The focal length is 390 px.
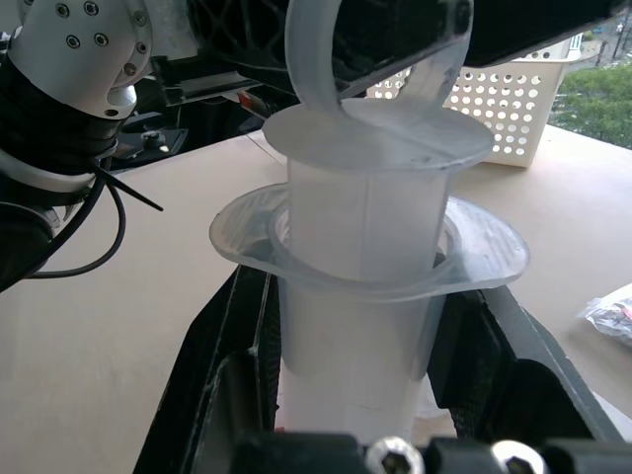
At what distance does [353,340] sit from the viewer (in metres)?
0.07

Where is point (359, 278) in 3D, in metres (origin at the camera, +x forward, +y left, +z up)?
(0.070, -0.009, -0.007)

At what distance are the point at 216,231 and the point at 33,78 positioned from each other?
0.17 meters

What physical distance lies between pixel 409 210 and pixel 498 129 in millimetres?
457

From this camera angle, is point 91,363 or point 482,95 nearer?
point 91,363

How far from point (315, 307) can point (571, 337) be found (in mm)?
272

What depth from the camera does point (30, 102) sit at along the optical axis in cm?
18.9

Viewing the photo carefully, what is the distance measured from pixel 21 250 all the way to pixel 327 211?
0.753 ft

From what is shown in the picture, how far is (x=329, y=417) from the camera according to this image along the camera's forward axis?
9.1 centimetres

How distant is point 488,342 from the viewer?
0.210 feet

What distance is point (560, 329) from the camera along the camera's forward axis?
0.28 meters

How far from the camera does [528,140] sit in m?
0.44

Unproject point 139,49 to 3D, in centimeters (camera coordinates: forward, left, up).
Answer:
(17.6, 7.6, 8.5)

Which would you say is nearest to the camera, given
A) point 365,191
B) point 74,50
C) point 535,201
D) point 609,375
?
point 365,191

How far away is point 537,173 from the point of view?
1.441ft

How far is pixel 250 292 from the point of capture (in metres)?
0.07

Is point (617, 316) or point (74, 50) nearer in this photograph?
point (74, 50)

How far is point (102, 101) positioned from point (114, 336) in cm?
22.3

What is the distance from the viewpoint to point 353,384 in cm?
8.3

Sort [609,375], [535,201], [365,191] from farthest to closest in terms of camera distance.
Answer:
1. [535,201]
2. [609,375]
3. [365,191]

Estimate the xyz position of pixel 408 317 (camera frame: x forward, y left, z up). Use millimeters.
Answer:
(72, -18, -15)

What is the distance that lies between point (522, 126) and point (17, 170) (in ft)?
1.53

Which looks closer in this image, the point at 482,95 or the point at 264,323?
the point at 264,323
